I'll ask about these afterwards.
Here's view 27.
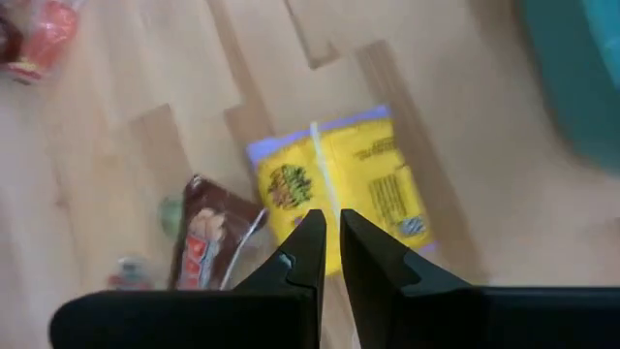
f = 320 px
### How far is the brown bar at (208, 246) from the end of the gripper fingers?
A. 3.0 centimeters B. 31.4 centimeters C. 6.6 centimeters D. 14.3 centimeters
C

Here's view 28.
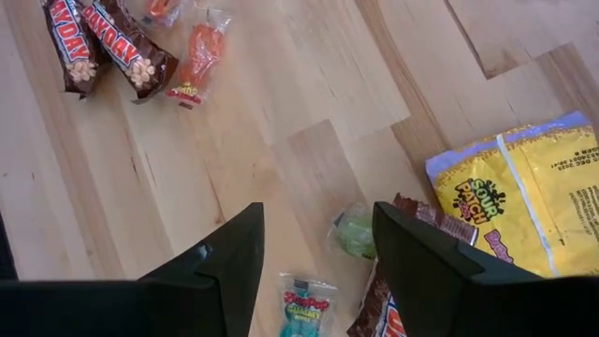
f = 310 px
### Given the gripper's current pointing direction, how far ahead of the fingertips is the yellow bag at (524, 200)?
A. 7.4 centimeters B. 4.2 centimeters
B

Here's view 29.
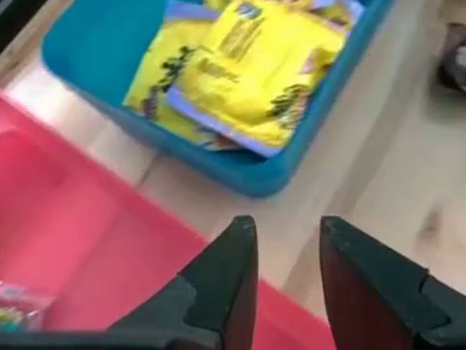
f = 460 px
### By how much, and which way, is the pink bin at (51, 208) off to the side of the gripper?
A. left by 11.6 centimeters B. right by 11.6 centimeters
A

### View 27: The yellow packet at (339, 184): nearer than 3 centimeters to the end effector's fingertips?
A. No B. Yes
A

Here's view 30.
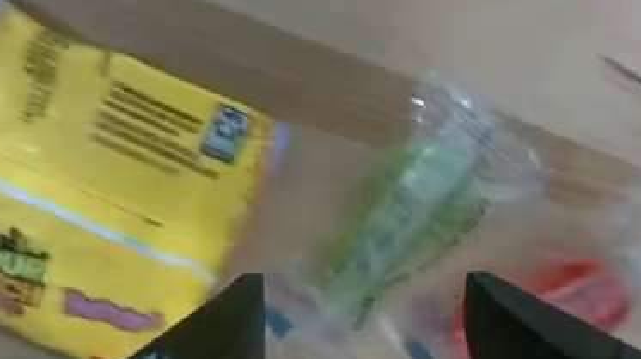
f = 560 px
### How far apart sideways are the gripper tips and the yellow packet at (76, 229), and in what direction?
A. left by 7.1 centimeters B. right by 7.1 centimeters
A

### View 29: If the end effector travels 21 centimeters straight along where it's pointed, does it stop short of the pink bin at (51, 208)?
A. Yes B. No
B

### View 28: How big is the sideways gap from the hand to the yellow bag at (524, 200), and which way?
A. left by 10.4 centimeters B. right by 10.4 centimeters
B

